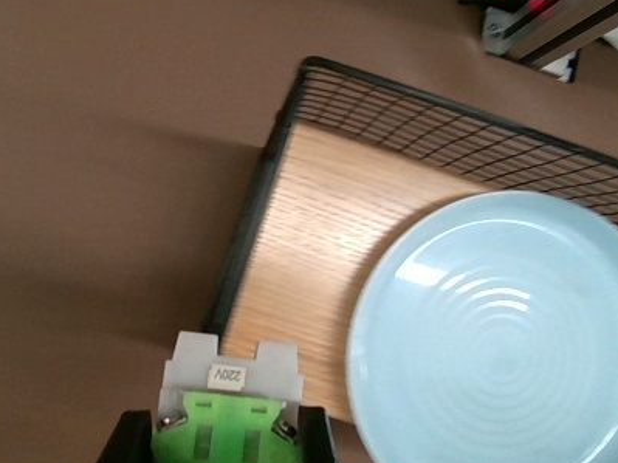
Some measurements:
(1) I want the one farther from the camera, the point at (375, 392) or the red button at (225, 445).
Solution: point at (375, 392)
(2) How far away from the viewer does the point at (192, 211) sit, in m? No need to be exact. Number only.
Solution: 0.48
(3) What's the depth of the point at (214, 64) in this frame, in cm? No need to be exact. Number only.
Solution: 49
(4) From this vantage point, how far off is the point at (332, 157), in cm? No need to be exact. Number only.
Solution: 34
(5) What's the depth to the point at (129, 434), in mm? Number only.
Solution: 143
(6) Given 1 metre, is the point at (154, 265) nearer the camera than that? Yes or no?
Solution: yes
